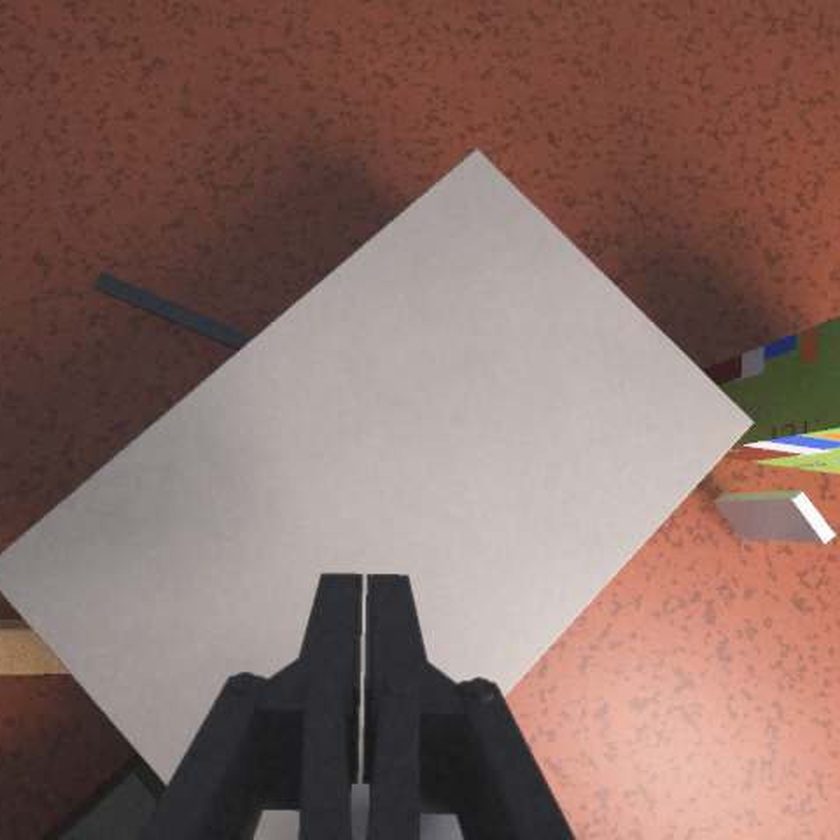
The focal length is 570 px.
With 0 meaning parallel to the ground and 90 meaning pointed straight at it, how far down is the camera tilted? about 76 deg
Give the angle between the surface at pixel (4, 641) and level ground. about 0 deg
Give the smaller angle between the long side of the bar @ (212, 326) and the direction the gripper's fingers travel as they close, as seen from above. about 21 deg
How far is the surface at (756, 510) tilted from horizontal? about 90 deg
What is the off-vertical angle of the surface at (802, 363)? about 0 deg
